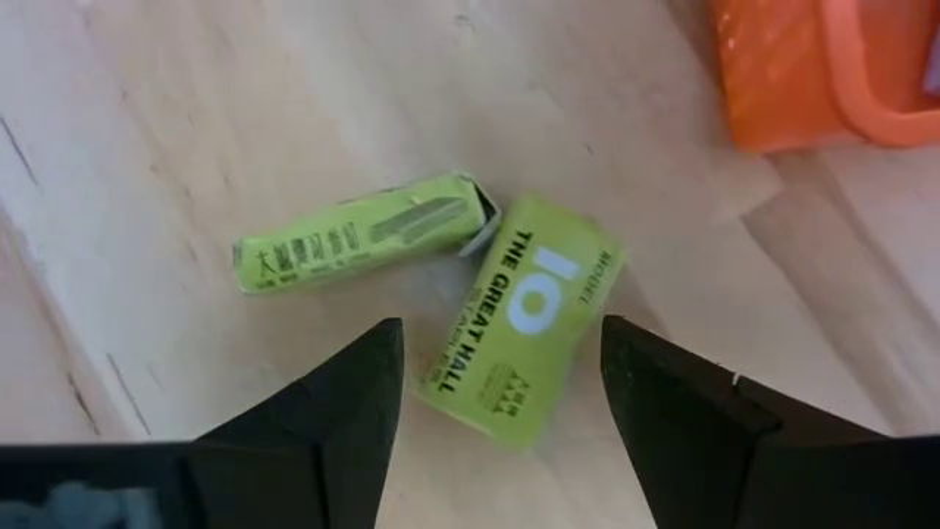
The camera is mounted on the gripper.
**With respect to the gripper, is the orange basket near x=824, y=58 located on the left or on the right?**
Right!

